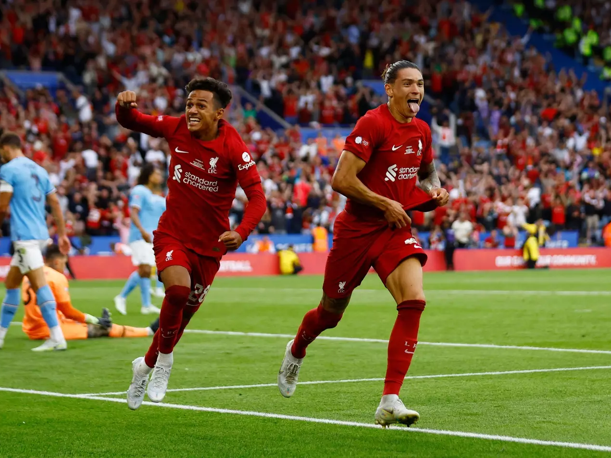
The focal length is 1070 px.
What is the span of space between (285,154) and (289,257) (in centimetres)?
498

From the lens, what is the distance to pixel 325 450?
636 cm

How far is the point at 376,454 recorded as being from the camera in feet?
20.4

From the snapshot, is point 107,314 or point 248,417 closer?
point 248,417

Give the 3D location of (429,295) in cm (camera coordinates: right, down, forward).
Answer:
(248, 134, 2130)

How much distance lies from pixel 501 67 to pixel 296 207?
15.5 meters

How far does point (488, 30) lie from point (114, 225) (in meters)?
22.8

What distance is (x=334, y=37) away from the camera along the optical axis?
4224cm

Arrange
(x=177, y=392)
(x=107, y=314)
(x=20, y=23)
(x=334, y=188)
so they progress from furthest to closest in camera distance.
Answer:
(x=20, y=23), (x=107, y=314), (x=177, y=392), (x=334, y=188)

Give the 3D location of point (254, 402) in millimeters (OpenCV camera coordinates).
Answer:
(-405, 1367, 8412)

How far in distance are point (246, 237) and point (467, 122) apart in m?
33.4

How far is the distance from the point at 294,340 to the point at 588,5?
46.0 m

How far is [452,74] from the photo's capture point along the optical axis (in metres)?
42.6

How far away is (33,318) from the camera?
13.5 m

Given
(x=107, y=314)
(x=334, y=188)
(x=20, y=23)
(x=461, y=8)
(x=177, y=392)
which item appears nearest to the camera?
(x=334, y=188)

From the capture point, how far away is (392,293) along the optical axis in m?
7.42

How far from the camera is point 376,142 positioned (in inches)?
299

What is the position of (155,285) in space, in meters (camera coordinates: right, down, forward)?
(-3.24, 1.22, 23.00)

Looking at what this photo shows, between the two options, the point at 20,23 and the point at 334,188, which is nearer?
the point at 334,188

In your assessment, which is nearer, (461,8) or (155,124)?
(155,124)

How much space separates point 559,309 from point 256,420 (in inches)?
437

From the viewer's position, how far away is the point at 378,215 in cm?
772

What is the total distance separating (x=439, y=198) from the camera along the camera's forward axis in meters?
7.68
